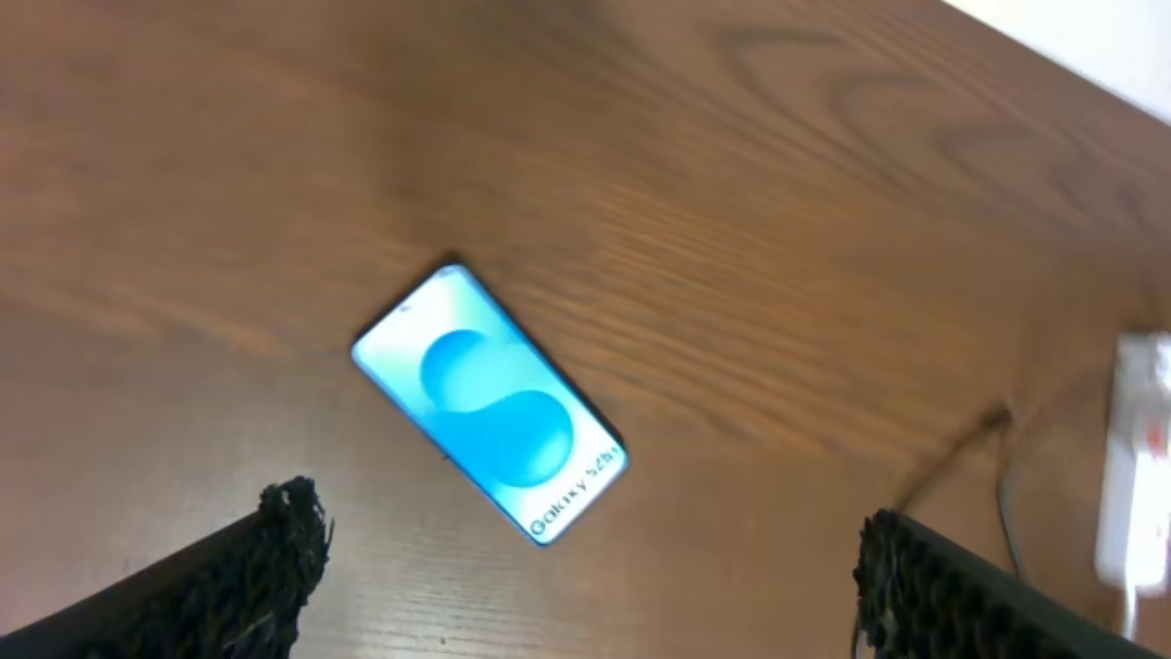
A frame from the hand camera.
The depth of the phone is 32.2 cm.
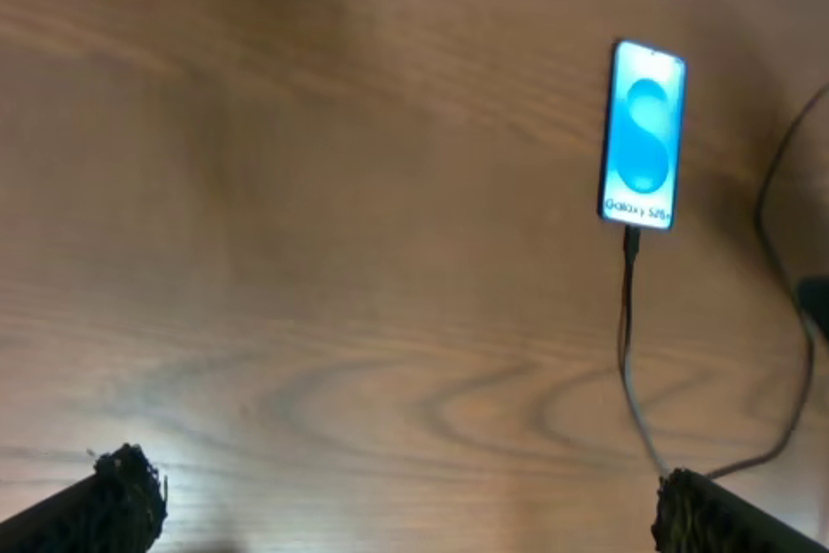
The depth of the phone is 49.2 cm.
